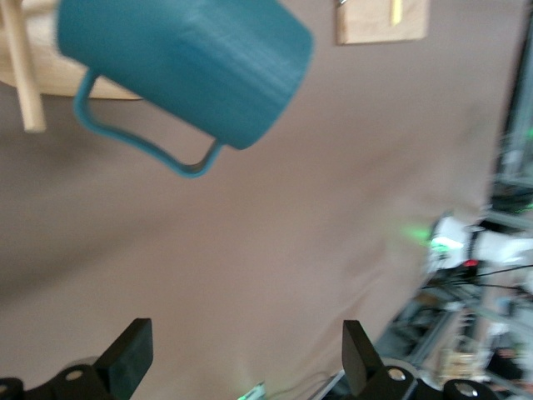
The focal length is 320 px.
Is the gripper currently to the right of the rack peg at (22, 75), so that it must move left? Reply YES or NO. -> YES
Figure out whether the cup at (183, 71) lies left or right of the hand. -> Left, as far as I can tell.
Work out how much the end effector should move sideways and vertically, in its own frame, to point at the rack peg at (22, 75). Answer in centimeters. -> Move 20.6 cm left and 16.4 cm up.
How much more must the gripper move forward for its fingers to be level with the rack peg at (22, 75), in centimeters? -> Roughly 13.0 cm.
